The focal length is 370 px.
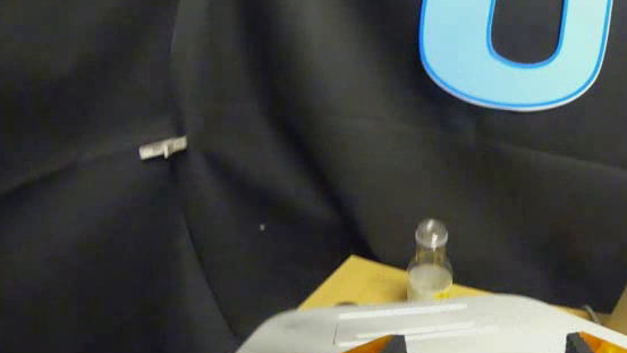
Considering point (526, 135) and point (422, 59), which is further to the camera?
point (422, 59)

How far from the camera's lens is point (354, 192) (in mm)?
672

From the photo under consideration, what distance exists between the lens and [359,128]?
618mm

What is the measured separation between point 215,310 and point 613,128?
1021 mm

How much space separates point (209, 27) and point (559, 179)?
0.759m

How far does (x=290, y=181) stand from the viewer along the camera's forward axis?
751 mm

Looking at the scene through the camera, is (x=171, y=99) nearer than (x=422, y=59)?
No

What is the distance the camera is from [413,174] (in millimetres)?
595

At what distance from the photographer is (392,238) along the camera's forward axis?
26.25 inches

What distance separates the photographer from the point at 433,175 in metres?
0.575

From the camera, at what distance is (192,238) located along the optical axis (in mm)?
861

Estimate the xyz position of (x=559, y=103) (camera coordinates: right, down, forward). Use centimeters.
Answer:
(34.2, -12.6, 42.4)

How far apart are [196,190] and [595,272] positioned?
2.803ft

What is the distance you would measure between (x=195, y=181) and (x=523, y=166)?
0.691 metres

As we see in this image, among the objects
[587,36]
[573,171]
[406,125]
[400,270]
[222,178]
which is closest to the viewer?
[587,36]

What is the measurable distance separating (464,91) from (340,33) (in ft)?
0.788

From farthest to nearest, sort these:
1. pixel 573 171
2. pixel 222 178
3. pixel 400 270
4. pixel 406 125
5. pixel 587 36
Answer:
1. pixel 222 178
2. pixel 400 270
3. pixel 406 125
4. pixel 573 171
5. pixel 587 36

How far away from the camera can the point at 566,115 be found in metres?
0.422

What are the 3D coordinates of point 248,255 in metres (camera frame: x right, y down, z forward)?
(-0.173, 0.213, 0.887)

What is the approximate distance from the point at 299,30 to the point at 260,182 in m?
0.358

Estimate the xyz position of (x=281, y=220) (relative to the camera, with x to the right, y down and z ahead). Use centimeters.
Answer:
(-7.4, 10.7, 80.8)

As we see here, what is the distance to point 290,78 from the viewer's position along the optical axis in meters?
0.659

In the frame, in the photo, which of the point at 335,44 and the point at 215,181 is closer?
the point at 335,44
